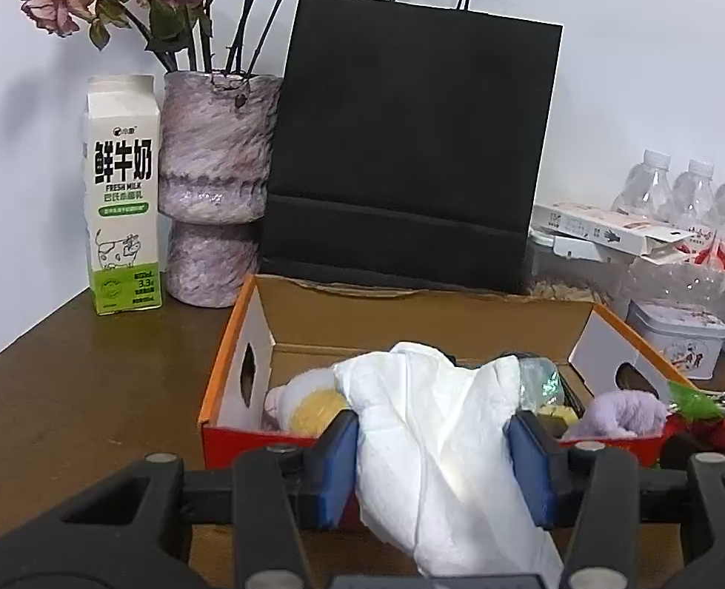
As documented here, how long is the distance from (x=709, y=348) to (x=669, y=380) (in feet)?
0.625

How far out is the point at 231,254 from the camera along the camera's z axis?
1.837 feet

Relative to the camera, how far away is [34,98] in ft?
2.056

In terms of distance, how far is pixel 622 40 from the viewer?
0.532m

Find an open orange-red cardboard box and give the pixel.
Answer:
(234, 358)

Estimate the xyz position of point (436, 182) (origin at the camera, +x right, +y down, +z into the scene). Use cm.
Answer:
(6.8, -10.5, 50.6)

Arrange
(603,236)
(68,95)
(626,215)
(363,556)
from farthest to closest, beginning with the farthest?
1. (68,95)
2. (626,215)
3. (603,236)
4. (363,556)

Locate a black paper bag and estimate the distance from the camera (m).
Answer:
(412, 158), 0.502 m

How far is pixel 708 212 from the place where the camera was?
1.840ft

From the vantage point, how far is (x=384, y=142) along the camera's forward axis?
1.645ft

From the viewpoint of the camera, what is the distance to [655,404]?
32.8cm

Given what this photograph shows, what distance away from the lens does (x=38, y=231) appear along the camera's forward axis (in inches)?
27.21

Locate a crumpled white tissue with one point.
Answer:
(441, 462)

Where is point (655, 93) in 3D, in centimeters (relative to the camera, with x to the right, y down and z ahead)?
(33.6, -23.7, 54.8)

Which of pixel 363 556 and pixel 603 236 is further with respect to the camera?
pixel 603 236

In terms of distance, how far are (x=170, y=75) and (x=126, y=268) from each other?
194 mm

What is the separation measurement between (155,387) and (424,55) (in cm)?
37.1

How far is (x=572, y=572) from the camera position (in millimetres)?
60

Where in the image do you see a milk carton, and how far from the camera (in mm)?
[123,195], 496 mm

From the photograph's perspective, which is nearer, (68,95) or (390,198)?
(390,198)
